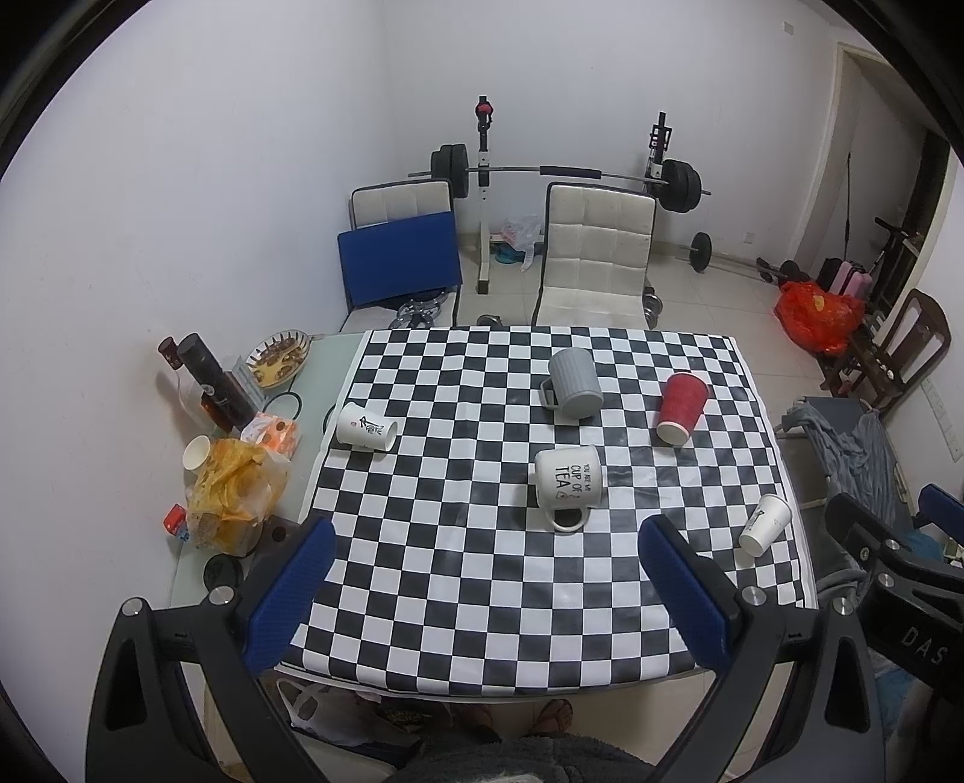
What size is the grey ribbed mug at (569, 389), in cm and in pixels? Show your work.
Physical size ≈ 12.6 cm
Opposite edges: (559, 351), (577, 419)
Size in pixels = √((577 - 559)² + (419 - 351)²) = 70 px
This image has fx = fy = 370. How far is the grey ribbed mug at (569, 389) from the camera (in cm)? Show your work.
Depth = focal length × physical size / size in pixels = 370 × 12.6 / 70 = 66.6 cm
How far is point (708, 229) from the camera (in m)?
2.158
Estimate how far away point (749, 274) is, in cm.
229.1
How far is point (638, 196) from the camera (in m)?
1.071
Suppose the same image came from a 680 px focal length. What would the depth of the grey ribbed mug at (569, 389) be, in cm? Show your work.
Depth = focal length × physical size / size in pixels = 680 × 12.6 / 70 = 122.4 cm
